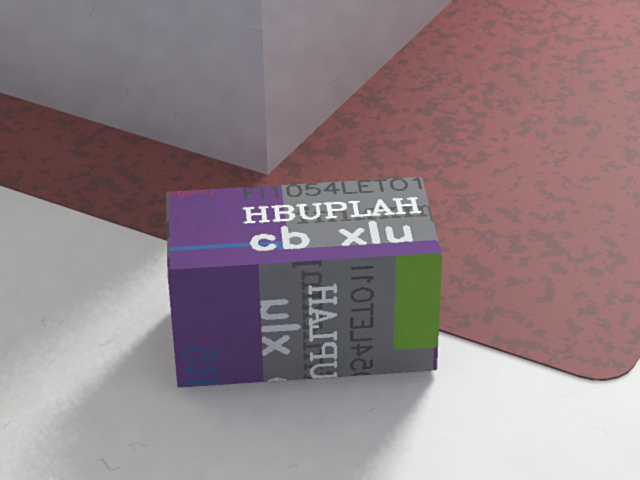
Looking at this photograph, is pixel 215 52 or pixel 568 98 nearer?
pixel 215 52

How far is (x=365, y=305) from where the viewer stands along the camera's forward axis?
0.45 metres

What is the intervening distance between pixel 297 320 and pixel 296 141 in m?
0.13

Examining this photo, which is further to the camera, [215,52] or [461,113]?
[461,113]

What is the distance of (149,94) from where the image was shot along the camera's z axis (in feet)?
1.85

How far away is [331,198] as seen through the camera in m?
0.46

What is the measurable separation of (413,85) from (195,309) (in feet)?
0.65

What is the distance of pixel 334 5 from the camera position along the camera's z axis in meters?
0.56

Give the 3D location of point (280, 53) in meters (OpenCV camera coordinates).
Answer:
(-0.014, -0.066, 0.538)

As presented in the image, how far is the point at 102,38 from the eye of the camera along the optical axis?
56.2 cm

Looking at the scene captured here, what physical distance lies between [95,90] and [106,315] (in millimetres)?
119

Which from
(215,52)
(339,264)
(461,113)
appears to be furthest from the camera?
(461,113)

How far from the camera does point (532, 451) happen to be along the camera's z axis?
1.443 ft

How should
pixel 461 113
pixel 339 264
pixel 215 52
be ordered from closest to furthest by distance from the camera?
pixel 339 264 < pixel 215 52 < pixel 461 113

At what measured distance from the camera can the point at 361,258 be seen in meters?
0.44

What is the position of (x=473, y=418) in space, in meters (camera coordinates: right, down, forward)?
(0.045, 0.053, 0.451)

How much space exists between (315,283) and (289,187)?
4.0cm

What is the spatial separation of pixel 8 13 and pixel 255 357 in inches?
7.84

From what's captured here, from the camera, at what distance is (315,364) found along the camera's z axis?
0.46 meters

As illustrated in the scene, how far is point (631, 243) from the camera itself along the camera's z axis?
519 millimetres

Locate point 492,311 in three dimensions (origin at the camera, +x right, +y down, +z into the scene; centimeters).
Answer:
(5.6, 2.3, 49.0)

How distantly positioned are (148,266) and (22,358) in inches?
2.31
